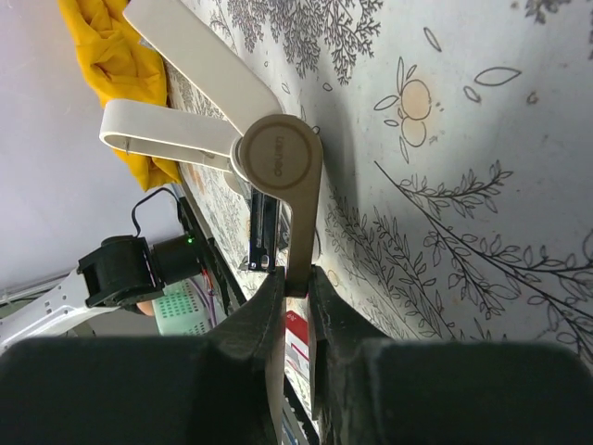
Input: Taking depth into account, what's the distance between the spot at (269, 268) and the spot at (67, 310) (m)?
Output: 0.427
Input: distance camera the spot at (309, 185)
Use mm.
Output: 116
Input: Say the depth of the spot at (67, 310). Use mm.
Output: 463
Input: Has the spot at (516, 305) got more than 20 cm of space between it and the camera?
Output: No
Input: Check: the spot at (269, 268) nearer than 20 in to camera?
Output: Yes
